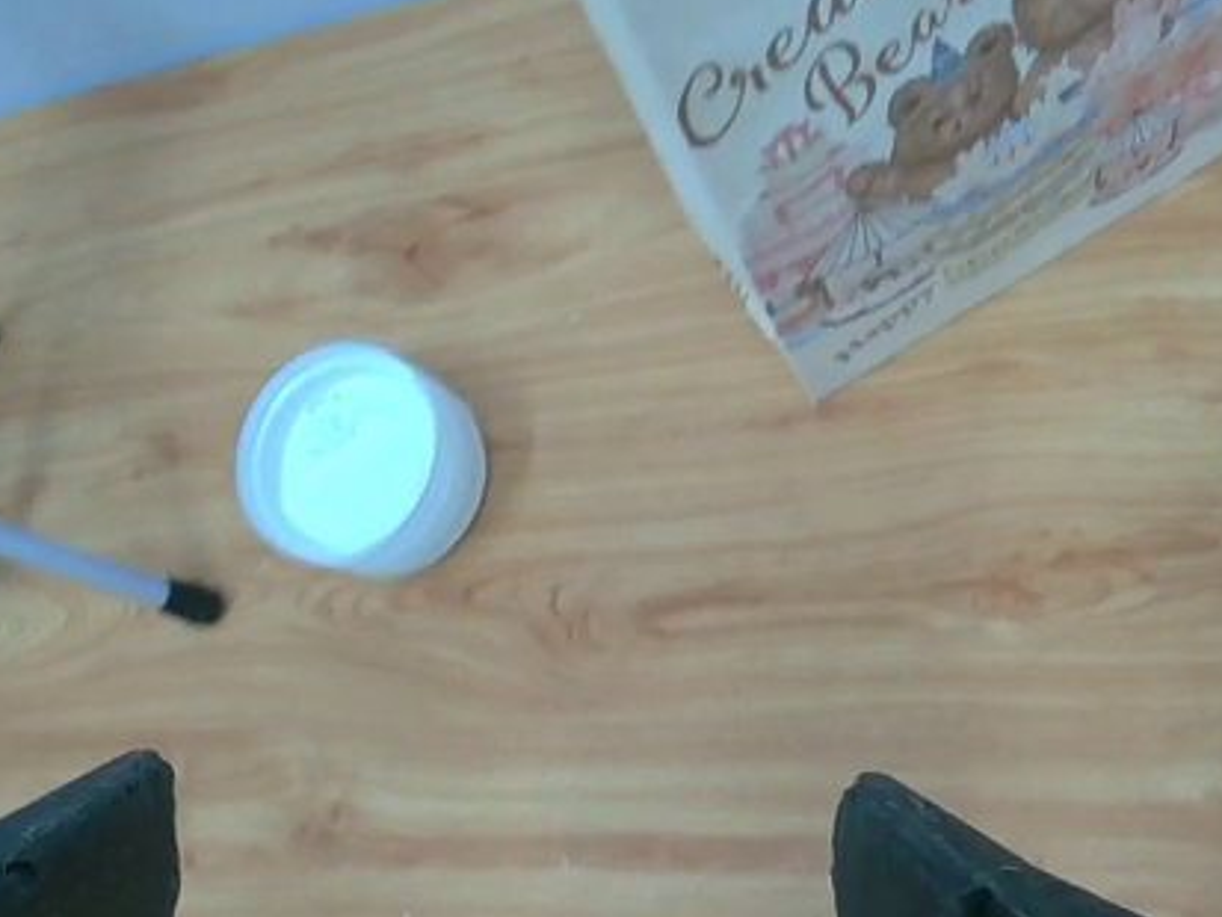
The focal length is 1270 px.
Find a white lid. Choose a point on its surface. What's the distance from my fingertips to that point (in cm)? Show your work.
Where the fingertips would meet: at (501, 786), depth ~ 14.9 cm
White lid: at (341, 433), depth ~ 53.5 cm
Forward = object depth - fingertip depth = 53.5 - 14.9 = 38.6 cm
Right of the fingertips ~ -8.3 cm
Down from the fingertips ~ -10.2 cm
Distance = sqrt(forward**2 + right**2 + down**2) = sqrt(38.6**2 + (-8.3)**2 + (-10.2)**2) = 40.8 cm
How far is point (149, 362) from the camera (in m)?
0.667
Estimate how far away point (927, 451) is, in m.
0.485
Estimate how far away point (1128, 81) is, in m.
0.407
